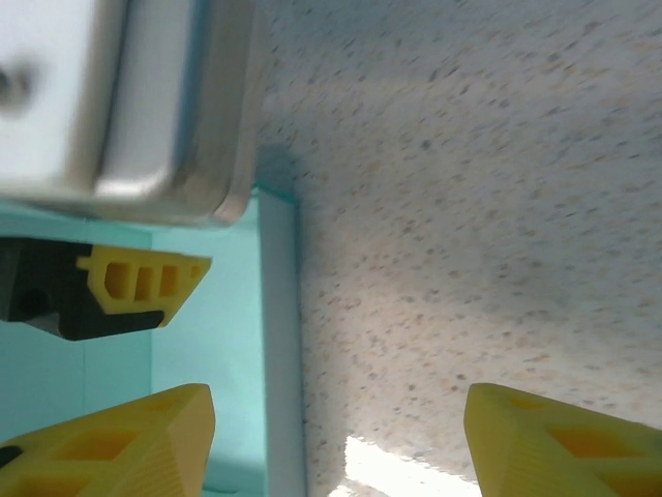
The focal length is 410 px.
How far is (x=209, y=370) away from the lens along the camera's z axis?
218mm

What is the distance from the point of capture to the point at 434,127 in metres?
0.179

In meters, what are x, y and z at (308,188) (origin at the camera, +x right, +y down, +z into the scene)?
(-0.012, -0.032, 0.203)

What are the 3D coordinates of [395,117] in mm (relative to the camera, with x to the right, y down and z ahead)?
(29, -62, 187)

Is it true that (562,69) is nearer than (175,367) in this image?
Yes

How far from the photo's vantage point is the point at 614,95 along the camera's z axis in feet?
0.495

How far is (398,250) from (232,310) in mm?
95

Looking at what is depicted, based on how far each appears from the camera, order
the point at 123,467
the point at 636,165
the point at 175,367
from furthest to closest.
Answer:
1. the point at 175,367
2. the point at 636,165
3. the point at 123,467

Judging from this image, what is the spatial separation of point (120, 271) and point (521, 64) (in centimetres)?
17.1

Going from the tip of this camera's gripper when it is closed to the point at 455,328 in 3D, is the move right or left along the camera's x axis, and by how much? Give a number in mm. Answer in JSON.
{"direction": "right", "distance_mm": 50}

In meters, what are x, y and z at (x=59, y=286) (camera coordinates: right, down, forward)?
(-0.069, 0.009, 0.102)

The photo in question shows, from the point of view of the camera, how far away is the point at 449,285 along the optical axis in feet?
0.559

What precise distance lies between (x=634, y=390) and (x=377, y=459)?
0.103 meters

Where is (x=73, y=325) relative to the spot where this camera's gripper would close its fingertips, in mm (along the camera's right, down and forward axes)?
(-69, -16, 12)

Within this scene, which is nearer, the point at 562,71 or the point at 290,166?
the point at 562,71

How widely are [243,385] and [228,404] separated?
0.047 feet

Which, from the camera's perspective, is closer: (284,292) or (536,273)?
(536,273)

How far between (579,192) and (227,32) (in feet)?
0.477

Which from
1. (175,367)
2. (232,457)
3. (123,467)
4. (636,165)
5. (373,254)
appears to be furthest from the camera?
(175,367)

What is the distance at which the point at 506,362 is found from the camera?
0.520ft

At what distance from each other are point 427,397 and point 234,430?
104 millimetres

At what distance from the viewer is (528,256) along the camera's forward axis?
6.25 inches

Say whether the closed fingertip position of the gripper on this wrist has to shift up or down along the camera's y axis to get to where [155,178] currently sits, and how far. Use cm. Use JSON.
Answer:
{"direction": "up", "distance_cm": 4.4}

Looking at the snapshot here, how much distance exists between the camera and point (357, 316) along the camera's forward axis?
0.186m

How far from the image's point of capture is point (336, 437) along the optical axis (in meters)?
0.185

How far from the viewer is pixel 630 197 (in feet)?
0.479

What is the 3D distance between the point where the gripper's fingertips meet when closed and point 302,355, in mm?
105
